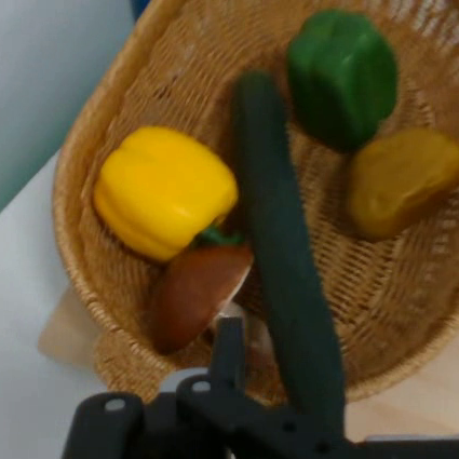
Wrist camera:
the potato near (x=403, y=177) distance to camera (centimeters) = 42.3
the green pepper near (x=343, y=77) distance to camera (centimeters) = 42.6
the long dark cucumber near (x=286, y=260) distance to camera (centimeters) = 37.4
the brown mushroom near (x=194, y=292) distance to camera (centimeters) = 36.6
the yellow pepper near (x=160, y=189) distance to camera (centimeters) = 38.1
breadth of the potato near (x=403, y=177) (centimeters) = 6.3
